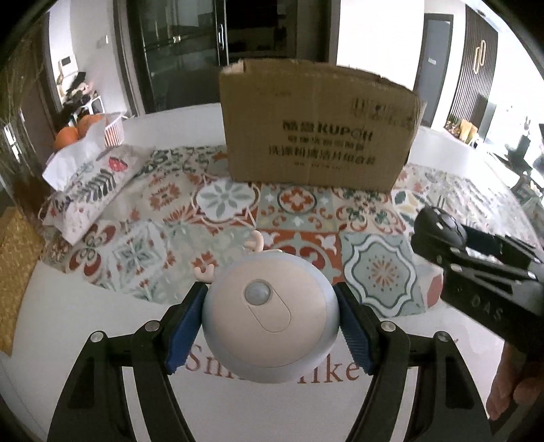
The scene depth at the spot at pixel x=423, y=281 is 183 mm.
Relative to the camera, the patterned tablecloth seen at x=305, y=207 sits at a depth of 251 mm.
The depth of the spot at pixel x=167, y=344 is 65 mm.
Taking the spot at pixel x=255, y=316 as the reference, the spot at pixel x=300, y=105 is farther away by 98 mm.
Comparing the spot at pixel x=369, y=242 with the spot at pixel x=206, y=308, the nearer to the camera is the spot at pixel x=206, y=308.
From the viewpoint of this photo, the round pink sensor light seen at x=270, y=315 is 88 mm away.
As far as I can tell, the spot at pixel x=221, y=177 is 291 mm from the camera.
